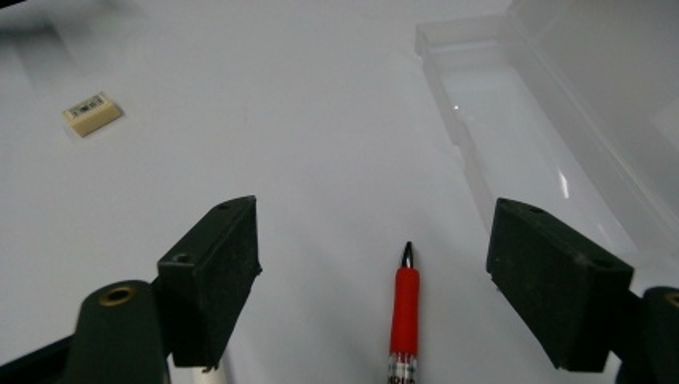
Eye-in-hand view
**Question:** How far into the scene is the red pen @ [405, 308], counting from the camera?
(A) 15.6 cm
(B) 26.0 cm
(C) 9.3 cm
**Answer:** (A) 15.6 cm

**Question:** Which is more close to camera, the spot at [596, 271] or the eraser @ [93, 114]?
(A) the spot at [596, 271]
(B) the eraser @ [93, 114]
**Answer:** (A) the spot at [596, 271]

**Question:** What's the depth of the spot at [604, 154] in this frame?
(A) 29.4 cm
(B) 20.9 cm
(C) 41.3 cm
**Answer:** (B) 20.9 cm

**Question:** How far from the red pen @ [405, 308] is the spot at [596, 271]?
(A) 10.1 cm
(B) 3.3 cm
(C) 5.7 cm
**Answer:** (A) 10.1 cm

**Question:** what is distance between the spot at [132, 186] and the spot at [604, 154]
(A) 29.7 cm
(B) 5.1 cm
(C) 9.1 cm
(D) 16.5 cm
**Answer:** (A) 29.7 cm

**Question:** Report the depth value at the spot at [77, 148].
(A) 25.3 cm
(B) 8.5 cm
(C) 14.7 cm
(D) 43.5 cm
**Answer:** (A) 25.3 cm

